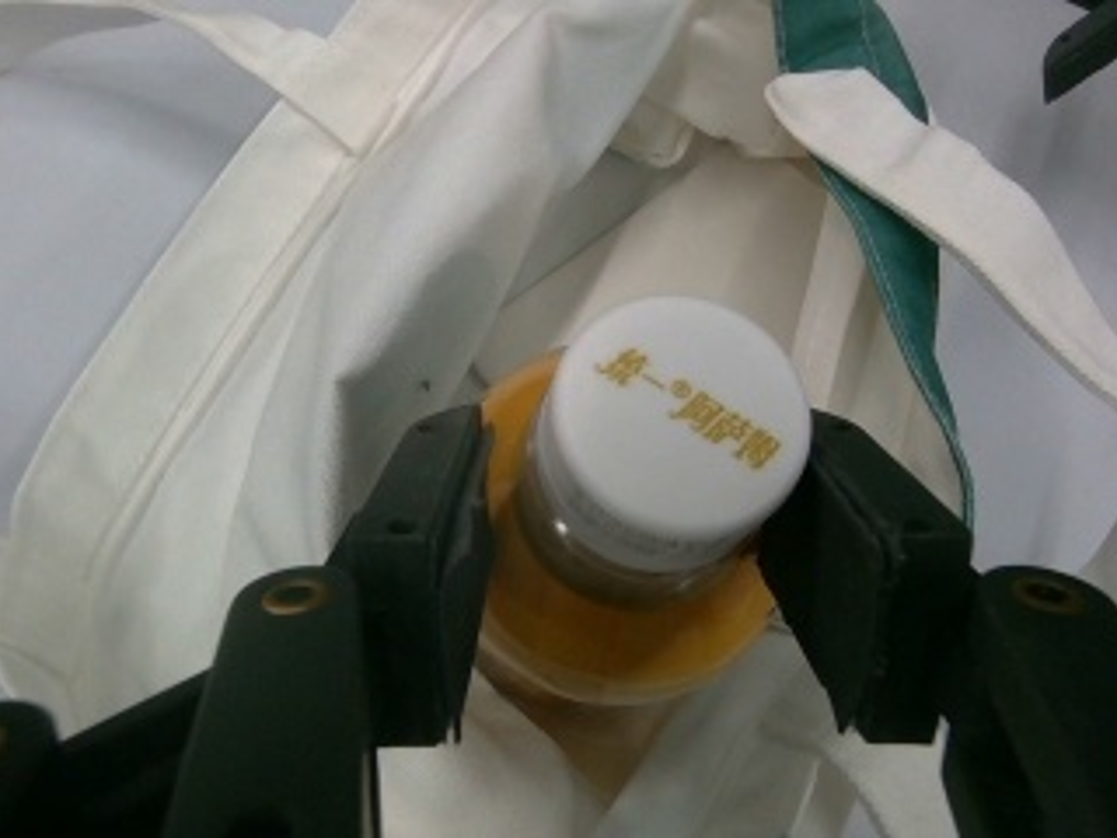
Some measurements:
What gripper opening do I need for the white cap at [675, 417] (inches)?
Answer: About 1.0 inches
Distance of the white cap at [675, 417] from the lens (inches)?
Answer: About 2.7 inches
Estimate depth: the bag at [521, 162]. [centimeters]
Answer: About 18.9 centimeters
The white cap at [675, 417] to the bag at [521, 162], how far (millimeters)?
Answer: About 138 millimeters
